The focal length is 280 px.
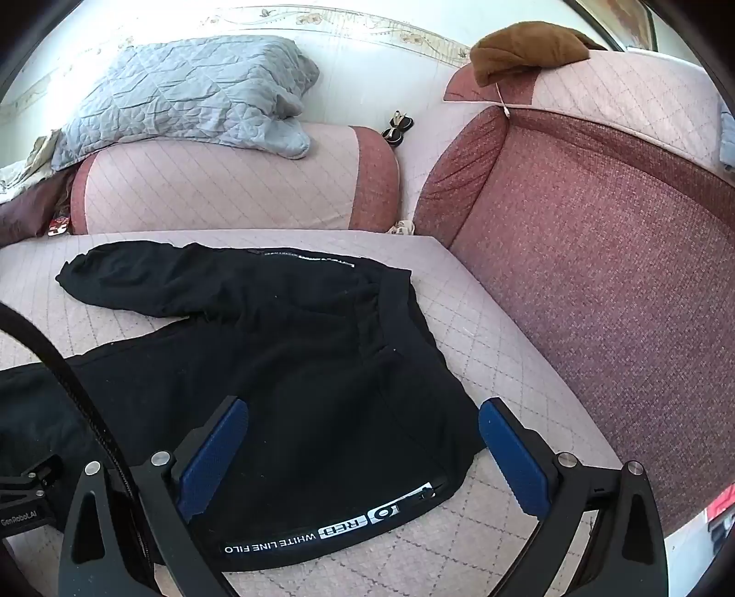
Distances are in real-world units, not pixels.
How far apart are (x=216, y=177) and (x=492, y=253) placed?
55.5 centimetres

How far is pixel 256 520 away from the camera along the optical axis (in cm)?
12.8

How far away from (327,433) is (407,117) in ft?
2.62

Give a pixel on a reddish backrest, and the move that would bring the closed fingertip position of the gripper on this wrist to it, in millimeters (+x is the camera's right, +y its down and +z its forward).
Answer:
(597, 257), offset (333, -120, 162)

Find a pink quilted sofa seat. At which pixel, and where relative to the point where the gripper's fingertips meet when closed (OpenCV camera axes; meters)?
[496, 349], offset (0.162, 0.004, 0.186)

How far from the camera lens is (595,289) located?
0.29 metres

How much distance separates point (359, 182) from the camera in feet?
1.68

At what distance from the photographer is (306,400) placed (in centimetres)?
20.5

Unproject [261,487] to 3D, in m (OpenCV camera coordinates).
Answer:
(-0.065, 0.109, 0.148)

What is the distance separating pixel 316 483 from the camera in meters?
0.16

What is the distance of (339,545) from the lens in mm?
126

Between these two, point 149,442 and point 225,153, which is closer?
point 149,442

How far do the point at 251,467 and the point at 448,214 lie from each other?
1.972 feet

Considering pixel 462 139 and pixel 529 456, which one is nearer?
pixel 529 456

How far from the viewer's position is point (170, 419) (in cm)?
16.4

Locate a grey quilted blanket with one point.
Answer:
(184,92)

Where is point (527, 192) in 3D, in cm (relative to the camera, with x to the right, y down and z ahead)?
(30.8, -23.2, 42.6)

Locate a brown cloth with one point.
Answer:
(528,51)

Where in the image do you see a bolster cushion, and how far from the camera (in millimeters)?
(221, 188), 444 millimeters

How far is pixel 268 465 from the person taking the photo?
0.16m

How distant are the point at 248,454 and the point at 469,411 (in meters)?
0.17

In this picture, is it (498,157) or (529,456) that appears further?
(498,157)
